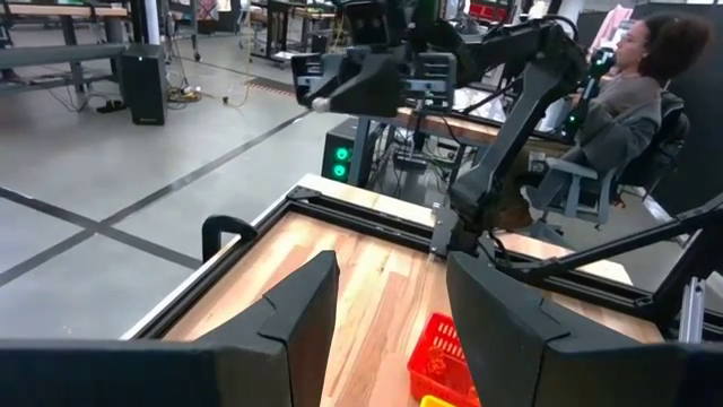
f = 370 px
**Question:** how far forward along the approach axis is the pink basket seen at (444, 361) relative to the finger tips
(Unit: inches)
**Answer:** around 11.9in

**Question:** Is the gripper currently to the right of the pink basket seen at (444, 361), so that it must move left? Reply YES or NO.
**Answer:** NO

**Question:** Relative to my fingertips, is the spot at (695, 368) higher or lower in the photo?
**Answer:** lower

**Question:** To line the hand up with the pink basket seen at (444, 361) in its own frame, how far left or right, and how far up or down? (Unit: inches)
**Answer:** right by 3.9in, down by 12.4in

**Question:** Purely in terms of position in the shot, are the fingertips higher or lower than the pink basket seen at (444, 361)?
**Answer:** higher

